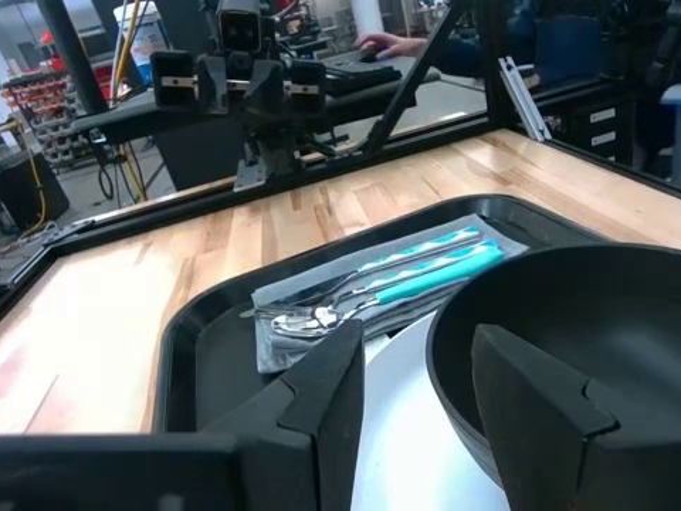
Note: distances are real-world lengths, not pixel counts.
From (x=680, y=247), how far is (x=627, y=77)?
515 millimetres

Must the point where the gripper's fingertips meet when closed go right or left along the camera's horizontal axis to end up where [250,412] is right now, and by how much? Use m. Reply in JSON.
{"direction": "left", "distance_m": 0.031}

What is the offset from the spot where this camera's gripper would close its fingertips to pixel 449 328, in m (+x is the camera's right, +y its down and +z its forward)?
(0.034, 0.015, 0.111)

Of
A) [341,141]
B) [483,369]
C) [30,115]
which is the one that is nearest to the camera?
[483,369]

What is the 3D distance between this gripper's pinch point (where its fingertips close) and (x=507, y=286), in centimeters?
15.2

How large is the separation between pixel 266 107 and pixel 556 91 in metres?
0.493

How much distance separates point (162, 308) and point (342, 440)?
0.454 metres

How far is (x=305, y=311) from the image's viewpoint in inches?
15.06

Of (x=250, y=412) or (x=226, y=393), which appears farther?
(x=226, y=393)

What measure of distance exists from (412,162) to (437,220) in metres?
0.235

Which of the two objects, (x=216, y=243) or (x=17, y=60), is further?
(x=17, y=60)

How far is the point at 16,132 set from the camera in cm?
363.4

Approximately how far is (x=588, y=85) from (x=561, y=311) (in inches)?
25.34

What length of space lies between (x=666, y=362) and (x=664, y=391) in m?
0.015

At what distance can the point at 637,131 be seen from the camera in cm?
78.2

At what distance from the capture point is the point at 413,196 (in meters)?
0.575

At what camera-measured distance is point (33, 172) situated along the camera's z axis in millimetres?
3629

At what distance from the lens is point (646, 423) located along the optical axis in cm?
5.7

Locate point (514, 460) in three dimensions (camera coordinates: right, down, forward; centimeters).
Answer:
(3.1, 3.6, 7.8)

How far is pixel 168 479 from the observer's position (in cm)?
3.6

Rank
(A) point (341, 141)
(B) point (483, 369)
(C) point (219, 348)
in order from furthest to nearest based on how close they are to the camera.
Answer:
(A) point (341, 141) > (C) point (219, 348) > (B) point (483, 369)

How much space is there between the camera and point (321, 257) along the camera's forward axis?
458 millimetres

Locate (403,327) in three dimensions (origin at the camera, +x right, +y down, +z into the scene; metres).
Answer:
(0.048, 0.054, 0.345)

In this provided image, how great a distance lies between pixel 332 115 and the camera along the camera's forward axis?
3.129 feet

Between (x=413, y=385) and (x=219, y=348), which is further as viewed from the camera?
(x=219, y=348)

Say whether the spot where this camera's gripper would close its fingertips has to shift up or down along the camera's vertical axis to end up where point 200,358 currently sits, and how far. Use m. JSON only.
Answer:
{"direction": "down", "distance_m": 0.064}

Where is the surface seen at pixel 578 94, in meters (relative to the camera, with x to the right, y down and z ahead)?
(0.382, -0.259, 0.709)
